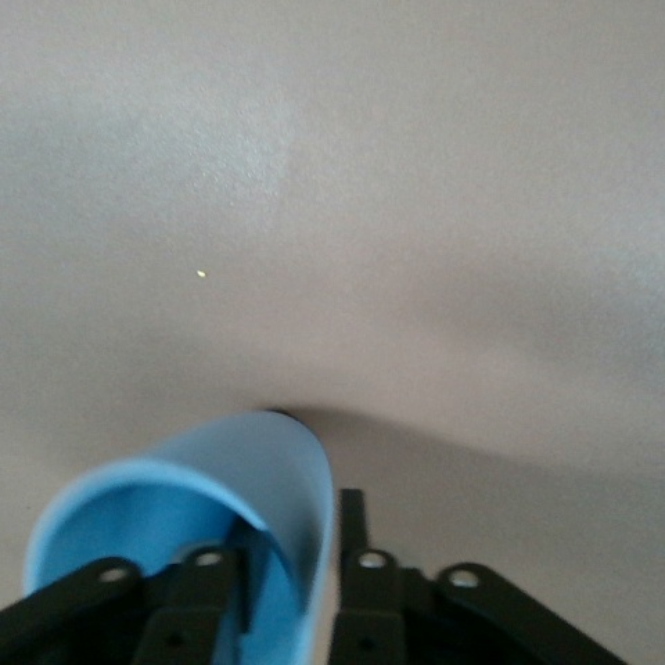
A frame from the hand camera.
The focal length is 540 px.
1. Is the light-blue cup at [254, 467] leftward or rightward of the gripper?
Left.
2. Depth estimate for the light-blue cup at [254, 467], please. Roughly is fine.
About 0.16m from the camera.
